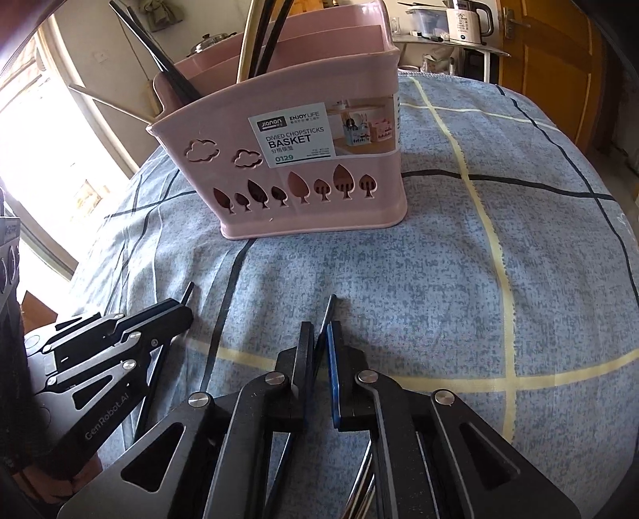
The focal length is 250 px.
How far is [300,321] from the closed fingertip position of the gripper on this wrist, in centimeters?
1.4

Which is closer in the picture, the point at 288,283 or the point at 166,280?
the point at 288,283

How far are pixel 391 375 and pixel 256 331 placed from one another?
7.8 centimetres

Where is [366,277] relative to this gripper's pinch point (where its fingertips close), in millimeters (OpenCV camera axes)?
(26, -31, 10)

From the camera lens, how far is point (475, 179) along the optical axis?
0.158 metres

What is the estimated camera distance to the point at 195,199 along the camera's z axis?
0.758 feet

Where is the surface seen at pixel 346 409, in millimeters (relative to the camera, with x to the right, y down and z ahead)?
(9, 45, 68)

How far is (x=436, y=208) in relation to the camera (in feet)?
0.500

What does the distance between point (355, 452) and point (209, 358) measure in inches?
3.94

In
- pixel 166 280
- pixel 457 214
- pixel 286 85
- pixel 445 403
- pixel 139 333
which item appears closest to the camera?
pixel 445 403

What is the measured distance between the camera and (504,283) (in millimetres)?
111

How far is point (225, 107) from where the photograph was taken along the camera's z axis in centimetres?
9.6

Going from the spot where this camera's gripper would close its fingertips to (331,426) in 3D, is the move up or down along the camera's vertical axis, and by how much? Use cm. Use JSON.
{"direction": "down", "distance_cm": 4.0}

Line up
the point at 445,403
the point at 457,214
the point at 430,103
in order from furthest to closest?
the point at 430,103 → the point at 457,214 → the point at 445,403

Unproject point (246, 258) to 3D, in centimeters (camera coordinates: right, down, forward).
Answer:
(-5.0, -0.7, 16.8)

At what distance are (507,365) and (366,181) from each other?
0.129 m

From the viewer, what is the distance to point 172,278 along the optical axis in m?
0.177

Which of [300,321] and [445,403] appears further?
[300,321]

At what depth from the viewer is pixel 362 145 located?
0.113m

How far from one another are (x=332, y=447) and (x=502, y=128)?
0.339 m

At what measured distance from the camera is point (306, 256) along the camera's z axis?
0.156 metres

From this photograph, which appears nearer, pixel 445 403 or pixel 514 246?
pixel 445 403

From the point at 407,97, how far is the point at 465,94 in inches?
4.06

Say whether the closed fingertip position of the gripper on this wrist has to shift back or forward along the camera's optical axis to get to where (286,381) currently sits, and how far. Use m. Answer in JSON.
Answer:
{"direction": "back", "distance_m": 0.052}

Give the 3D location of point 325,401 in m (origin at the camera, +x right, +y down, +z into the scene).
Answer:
(0.004, 0.066, 0.108)

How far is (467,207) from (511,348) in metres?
0.100

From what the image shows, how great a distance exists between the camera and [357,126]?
0.103 metres
